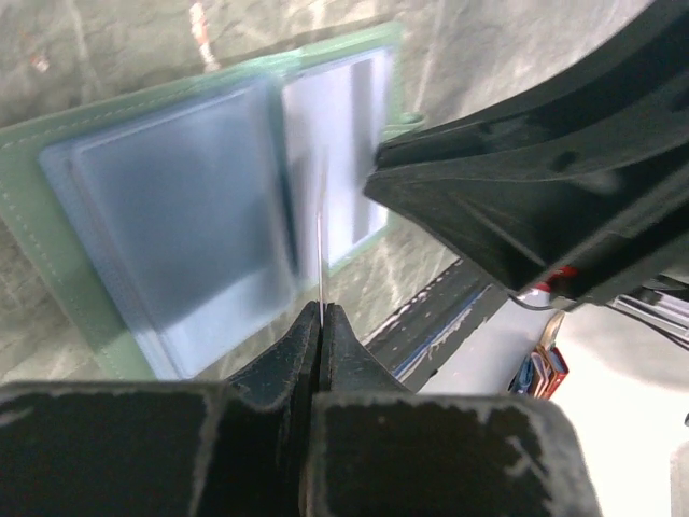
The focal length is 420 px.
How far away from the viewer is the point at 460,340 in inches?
15.86

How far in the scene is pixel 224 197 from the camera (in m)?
0.139

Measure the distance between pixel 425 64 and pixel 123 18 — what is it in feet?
0.475

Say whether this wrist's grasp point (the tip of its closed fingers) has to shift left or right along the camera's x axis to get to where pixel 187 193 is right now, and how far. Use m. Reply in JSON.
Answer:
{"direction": "left", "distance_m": 0.049}

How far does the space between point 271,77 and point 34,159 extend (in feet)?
0.242

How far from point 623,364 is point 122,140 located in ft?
3.733

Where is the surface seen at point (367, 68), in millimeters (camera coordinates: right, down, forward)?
(10, -78, 169)

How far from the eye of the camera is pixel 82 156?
0.106 meters

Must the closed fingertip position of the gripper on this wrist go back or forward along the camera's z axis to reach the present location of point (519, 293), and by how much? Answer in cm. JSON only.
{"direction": "forward", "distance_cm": 2.8}

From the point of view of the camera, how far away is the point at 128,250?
0.122 m

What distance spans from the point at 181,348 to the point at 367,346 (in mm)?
147

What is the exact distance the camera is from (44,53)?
10.0 centimetres

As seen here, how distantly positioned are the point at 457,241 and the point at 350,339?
89 millimetres

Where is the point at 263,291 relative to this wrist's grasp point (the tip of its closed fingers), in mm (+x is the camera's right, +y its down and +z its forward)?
(-34, -7, 21)

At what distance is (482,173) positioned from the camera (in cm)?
14.9

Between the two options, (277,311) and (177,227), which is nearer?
(177,227)

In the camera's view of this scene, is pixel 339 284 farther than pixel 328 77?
Yes

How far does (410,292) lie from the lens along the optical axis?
0.295 meters

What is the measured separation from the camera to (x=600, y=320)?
39.15 inches

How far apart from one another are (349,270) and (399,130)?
77 millimetres

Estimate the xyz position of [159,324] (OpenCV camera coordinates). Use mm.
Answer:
(-63, 22, 143)

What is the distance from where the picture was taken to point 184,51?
0.403 ft

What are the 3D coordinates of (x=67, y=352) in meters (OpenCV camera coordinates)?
(-0.087, 0.029, 0.132)

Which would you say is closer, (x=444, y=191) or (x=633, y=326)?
(x=444, y=191)

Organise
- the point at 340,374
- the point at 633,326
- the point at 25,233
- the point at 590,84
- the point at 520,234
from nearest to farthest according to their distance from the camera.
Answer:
the point at 340,374, the point at 25,233, the point at 590,84, the point at 520,234, the point at 633,326

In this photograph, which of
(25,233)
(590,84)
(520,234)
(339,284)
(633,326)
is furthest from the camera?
(633,326)

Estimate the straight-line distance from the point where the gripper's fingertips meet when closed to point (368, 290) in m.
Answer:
0.105
